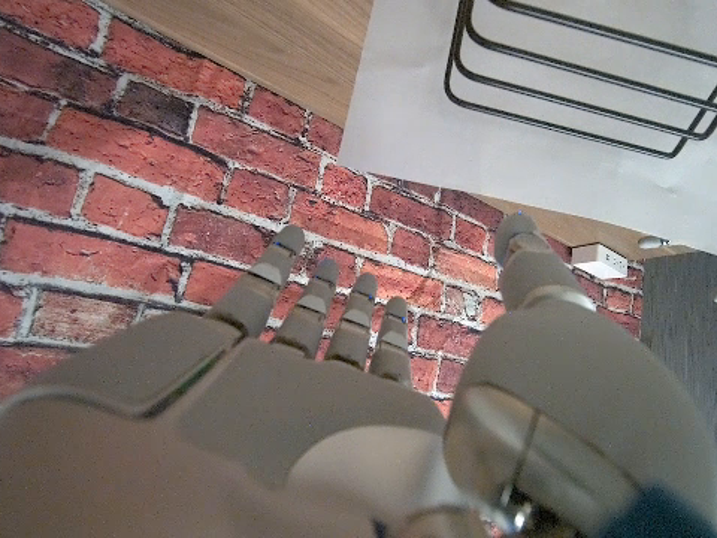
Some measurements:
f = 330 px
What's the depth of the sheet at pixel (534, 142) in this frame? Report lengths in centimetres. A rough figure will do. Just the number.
20
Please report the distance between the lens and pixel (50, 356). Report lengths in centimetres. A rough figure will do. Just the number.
43
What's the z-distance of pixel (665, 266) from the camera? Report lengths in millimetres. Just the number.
865
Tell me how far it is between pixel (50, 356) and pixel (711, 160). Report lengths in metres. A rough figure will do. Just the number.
0.67
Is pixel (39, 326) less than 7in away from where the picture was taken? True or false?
False
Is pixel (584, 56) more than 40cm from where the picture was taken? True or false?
False
